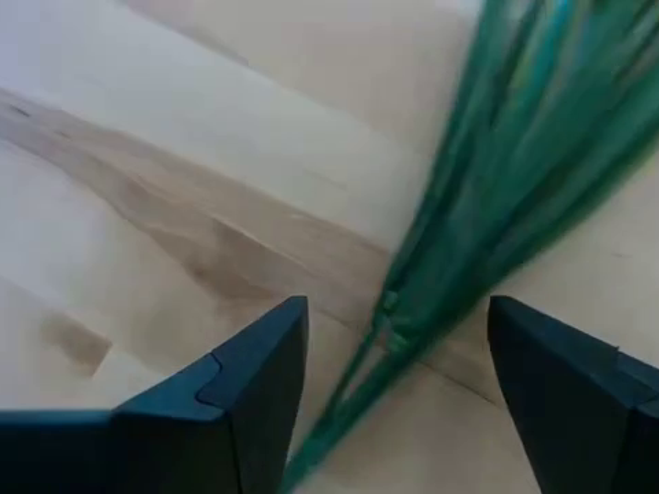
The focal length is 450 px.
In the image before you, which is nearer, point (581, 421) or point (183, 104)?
point (581, 421)

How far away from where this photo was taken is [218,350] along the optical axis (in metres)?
0.08

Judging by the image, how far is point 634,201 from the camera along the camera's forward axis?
11.4 centimetres

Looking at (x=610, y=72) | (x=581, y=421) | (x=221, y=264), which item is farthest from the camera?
(x=221, y=264)

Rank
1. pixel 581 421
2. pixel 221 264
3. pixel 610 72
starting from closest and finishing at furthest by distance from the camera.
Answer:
pixel 581 421
pixel 610 72
pixel 221 264

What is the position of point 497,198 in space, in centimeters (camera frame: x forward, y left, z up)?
(10.8, -4.2, 1.2)

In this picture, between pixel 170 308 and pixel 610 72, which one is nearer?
pixel 610 72

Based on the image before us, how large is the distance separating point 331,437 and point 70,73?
135mm

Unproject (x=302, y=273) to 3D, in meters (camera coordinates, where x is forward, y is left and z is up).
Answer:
(0.125, 0.007, -0.007)

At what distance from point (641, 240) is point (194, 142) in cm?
12.9

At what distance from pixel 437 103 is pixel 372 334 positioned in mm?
68

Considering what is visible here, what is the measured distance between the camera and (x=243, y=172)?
0.13m

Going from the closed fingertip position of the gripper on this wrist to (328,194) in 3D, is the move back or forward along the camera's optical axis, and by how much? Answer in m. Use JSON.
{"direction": "forward", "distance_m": 0.020}

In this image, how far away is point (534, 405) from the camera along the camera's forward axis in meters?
0.08

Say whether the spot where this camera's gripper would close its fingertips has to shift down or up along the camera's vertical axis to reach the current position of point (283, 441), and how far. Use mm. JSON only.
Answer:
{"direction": "down", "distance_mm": 19}

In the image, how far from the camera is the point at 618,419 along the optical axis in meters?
0.06

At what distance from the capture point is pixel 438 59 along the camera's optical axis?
0.422 feet

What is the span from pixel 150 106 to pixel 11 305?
0.231ft

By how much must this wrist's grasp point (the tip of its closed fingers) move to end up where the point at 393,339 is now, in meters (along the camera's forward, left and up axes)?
(0.008, 0.003, -0.007)

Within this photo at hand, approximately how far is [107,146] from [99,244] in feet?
0.10

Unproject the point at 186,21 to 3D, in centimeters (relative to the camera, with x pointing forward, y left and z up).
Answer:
(14.3, 4.5, 7.1)

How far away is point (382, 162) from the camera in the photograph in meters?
0.13

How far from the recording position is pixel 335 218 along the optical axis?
0.414ft

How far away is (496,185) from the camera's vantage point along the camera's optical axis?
10.9 centimetres

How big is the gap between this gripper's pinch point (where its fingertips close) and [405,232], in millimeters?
26

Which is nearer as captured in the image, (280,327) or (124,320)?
(280,327)

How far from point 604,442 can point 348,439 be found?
0.226ft
